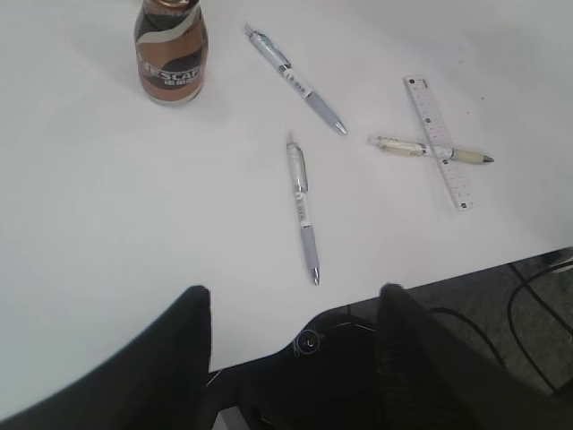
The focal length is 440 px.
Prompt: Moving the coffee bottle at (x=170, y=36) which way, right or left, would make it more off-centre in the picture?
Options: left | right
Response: left

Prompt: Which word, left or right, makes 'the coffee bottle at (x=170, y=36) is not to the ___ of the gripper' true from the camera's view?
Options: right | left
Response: right

